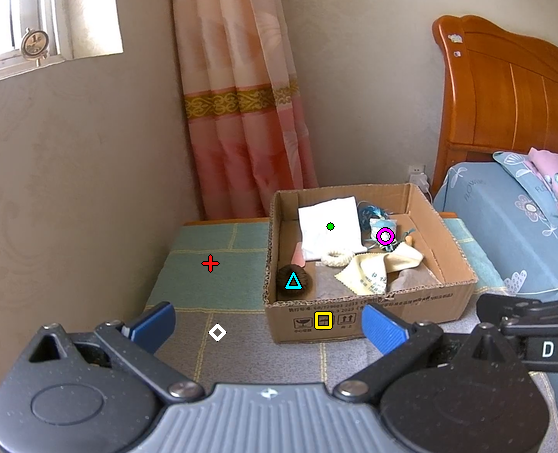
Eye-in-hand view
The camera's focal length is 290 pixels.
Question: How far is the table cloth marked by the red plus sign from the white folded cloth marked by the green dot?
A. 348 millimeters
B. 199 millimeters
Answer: B

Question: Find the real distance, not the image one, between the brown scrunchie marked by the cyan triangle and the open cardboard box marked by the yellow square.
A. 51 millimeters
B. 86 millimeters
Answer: B

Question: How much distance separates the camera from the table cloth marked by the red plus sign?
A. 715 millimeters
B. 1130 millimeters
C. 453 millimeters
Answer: C

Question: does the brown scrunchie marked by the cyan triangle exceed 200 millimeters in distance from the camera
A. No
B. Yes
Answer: B

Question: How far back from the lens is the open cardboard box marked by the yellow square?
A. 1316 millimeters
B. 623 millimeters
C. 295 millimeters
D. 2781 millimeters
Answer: C

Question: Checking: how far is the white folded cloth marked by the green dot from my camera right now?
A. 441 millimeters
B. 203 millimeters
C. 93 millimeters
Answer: A

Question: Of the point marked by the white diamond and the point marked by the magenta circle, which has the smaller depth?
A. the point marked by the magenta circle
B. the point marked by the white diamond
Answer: B

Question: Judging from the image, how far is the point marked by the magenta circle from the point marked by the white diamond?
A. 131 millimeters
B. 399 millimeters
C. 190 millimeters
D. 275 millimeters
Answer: D

